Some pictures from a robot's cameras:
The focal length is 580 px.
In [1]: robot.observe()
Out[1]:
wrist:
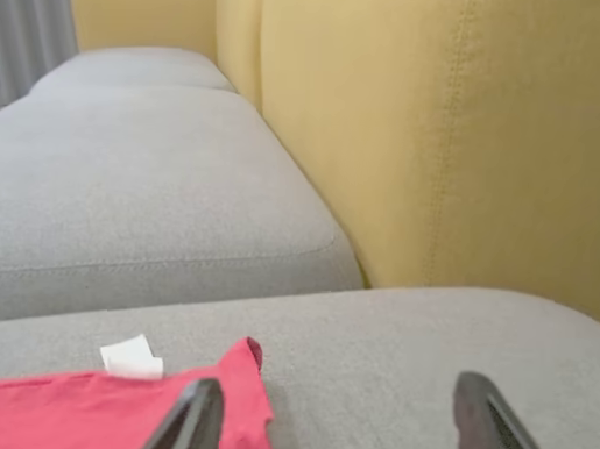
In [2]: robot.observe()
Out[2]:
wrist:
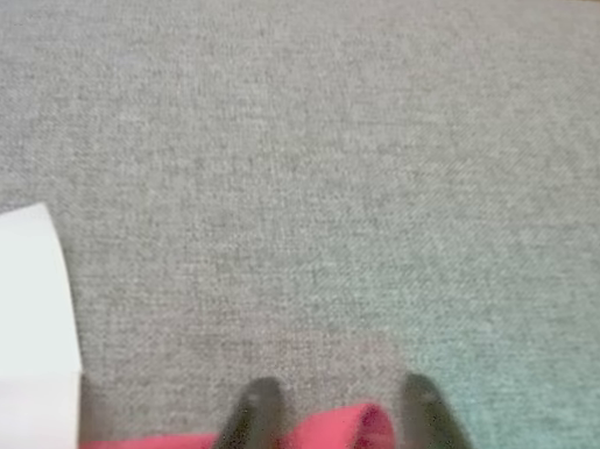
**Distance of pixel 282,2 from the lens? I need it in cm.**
16.6

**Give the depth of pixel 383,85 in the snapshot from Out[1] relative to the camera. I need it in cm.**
60.9

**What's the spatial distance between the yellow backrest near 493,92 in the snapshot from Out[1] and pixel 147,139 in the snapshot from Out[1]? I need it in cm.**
55.4

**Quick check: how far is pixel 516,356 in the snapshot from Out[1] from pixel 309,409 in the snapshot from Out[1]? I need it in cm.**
14.0

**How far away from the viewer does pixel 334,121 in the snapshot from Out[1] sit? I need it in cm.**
79.7

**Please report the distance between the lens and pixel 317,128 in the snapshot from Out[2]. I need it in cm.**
13.2

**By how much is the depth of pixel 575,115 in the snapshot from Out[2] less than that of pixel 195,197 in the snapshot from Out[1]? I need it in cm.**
51.5

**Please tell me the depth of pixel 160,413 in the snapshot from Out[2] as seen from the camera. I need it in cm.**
8.7

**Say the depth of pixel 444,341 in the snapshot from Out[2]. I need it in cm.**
9.9

